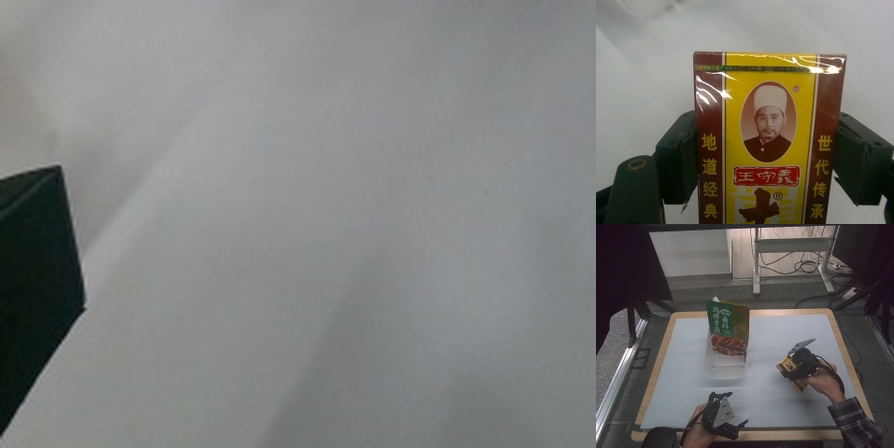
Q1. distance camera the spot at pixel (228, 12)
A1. 9.0 inches

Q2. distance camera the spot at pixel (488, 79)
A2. 7.0 inches

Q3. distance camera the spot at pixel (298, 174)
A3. 7.0 inches

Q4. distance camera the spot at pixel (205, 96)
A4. 8.1 inches

